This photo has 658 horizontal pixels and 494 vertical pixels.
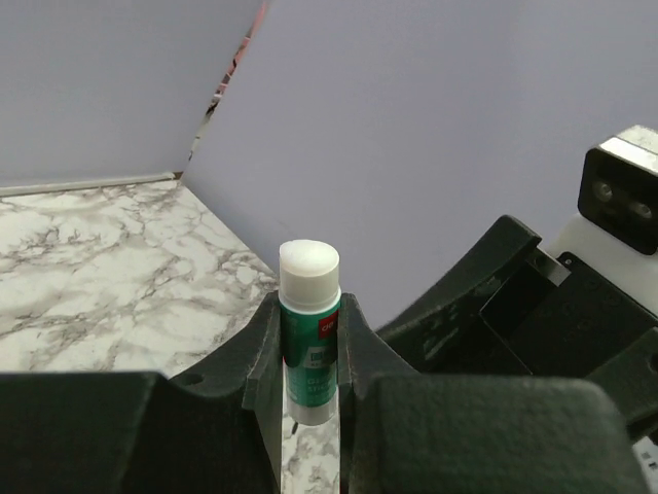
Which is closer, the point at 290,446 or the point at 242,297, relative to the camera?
the point at 290,446

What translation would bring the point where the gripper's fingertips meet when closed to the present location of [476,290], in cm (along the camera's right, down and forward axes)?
(7.5, -0.1, 4.1)

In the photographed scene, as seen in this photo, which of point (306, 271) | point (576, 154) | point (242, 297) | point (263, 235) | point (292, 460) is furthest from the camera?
point (263, 235)

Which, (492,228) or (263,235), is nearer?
(492,228)

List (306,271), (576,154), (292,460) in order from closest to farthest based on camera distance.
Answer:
(306,271) < (292,460) < (576,154)

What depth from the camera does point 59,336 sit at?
470mm

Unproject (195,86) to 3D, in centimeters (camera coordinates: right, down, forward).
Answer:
(-26.4, -31.8, 77.2)

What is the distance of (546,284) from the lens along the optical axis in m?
0.194

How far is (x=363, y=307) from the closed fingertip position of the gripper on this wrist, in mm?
665

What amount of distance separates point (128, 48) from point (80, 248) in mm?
307

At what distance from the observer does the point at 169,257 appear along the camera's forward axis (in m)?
0.680

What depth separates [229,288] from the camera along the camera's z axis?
0.713 metres

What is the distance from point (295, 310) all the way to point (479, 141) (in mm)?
616

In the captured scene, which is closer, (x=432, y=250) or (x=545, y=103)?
(x=545, y=103)

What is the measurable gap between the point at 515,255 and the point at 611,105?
0.533 metres

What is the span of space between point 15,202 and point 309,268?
65.0cm

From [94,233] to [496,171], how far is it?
0.643 metres

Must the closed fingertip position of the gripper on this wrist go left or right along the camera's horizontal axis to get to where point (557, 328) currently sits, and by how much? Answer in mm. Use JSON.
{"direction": "right", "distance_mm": 110}

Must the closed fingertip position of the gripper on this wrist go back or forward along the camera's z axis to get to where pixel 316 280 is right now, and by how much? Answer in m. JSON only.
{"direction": "back", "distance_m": 0.035}

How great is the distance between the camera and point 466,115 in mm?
649

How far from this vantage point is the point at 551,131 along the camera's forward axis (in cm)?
60.3

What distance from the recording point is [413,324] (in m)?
0.185

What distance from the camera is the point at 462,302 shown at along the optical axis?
19.0 cm

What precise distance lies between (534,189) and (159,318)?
0.601m

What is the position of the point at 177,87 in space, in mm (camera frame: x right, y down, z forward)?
(-285, -301, 735)

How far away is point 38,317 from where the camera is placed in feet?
1.548

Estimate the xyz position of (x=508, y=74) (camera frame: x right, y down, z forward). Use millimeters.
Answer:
(269, -271, 610)
